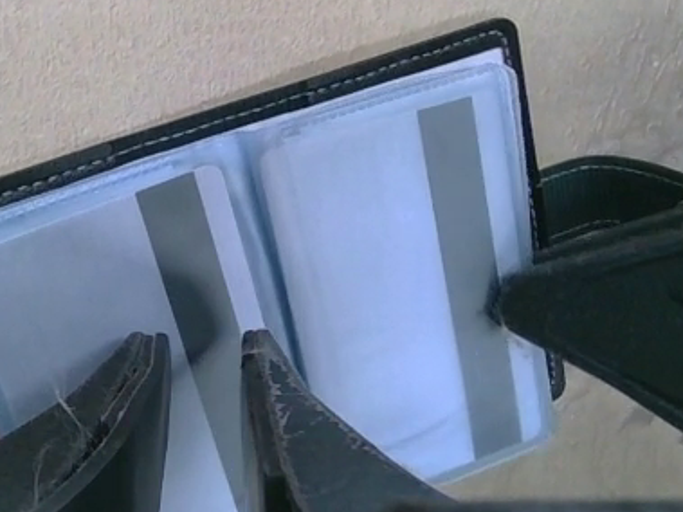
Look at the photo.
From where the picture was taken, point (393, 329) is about 17.6 cm away.
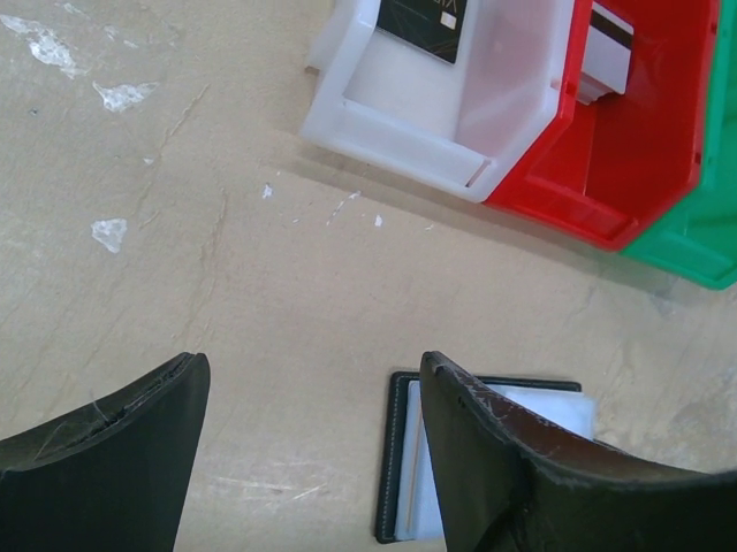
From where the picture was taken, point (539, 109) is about 26.6 cm away.
